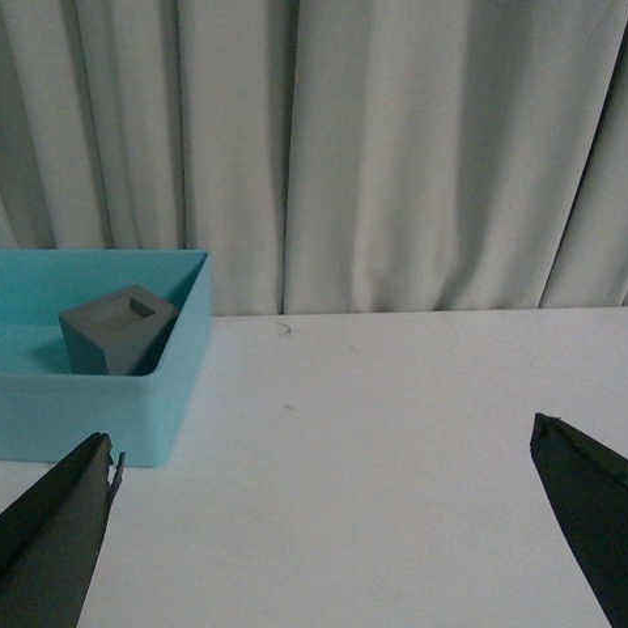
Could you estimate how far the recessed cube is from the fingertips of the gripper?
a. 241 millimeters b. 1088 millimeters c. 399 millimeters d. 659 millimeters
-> c
